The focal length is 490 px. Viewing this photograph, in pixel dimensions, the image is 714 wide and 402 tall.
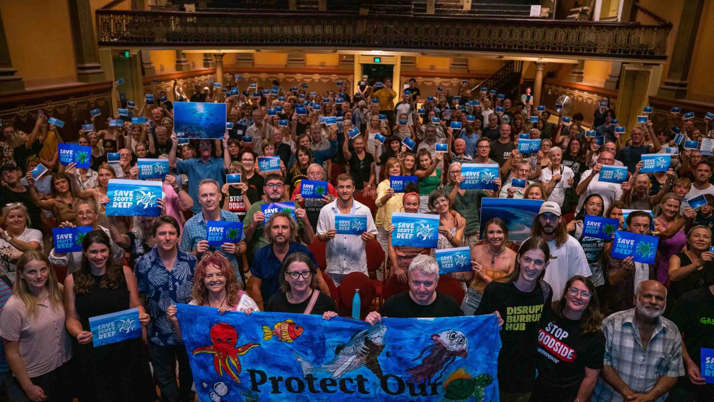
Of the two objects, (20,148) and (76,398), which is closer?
(76,398)

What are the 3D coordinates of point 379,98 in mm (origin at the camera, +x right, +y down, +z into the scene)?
(658, -3006, 14422)

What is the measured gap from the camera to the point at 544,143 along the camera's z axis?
294 inches

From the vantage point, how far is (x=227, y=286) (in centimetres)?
354

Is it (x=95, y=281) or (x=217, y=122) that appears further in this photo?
(x=217, y=122)

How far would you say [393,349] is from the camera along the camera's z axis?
3.39 m

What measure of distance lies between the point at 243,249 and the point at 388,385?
201 cm

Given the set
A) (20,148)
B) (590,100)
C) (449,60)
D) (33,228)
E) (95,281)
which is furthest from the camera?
(449,60)

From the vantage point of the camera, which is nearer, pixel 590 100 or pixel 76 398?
pixel 76 398

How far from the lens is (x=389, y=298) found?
3.58m

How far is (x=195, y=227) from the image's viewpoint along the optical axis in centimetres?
462

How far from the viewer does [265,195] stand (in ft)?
17.8

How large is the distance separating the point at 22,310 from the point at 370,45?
14436mm

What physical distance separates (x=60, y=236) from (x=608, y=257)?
5.07m

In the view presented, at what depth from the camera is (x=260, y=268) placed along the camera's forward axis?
4.37 meters

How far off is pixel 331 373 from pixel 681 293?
334 centimetres

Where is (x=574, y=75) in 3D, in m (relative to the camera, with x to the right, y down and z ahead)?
(8.41, -4.87, 19.09)

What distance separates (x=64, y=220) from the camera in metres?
5.40

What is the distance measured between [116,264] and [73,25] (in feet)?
41.7

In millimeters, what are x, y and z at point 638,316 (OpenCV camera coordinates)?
(1946, 799, 3412)

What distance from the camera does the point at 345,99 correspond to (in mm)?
14586

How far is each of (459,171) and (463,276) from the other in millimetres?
1802

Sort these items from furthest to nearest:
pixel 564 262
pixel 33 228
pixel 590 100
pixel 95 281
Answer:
pixel 590 100
pixel 33 228
pixel 564 262
pixel 95 281
